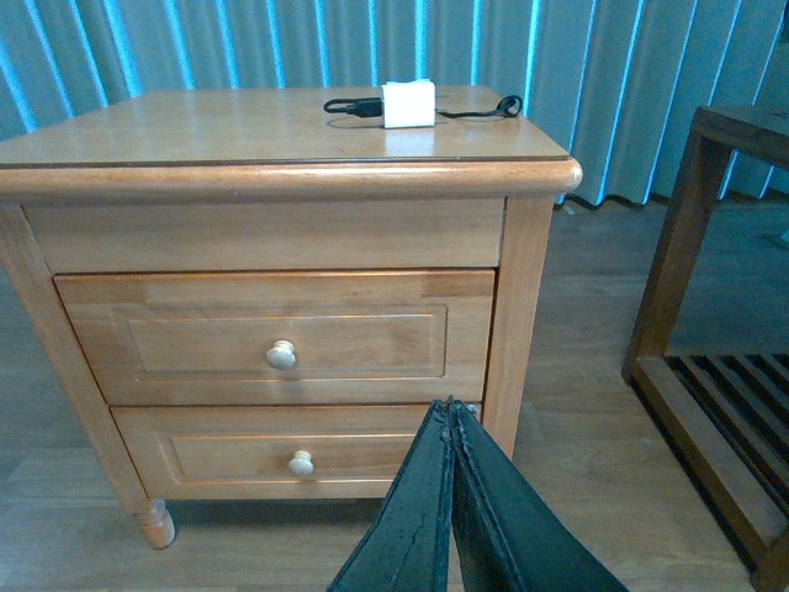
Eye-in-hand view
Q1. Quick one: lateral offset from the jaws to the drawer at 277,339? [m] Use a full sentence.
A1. Lining my fingers up with the drawer at 277,339 takes a sideways move of 0.115 m to the left.

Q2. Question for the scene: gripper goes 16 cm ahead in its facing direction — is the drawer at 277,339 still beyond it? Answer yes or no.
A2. Yes

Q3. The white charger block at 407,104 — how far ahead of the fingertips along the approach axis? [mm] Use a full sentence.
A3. Measured along the approach axis, the fingertips are short of the white charger block at 407,104 by 393 mm.

